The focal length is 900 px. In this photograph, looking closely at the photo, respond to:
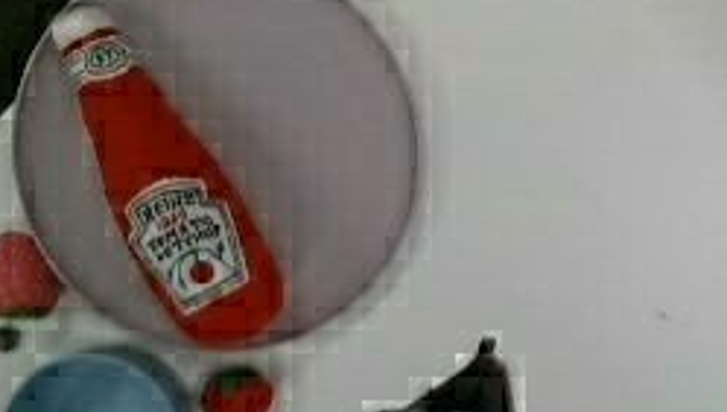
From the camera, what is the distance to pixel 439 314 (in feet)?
1.912

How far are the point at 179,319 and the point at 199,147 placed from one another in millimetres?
102

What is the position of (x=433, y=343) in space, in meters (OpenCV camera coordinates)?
(0.045, 0.089, 0.583)

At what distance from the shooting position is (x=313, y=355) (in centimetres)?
59.0

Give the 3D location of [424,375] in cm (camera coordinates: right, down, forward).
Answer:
(4.0, 11.0, 58.2)

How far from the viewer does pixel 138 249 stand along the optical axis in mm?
525

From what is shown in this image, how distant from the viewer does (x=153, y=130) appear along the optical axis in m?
0.533

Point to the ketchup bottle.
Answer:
[167,229]

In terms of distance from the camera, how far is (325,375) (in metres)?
0.589

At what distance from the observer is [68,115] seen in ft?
1.887

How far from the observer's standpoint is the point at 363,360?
0.587m

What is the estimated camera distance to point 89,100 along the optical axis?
53.7cm

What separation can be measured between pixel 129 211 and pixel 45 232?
7.7cm

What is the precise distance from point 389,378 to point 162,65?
0.809 ft
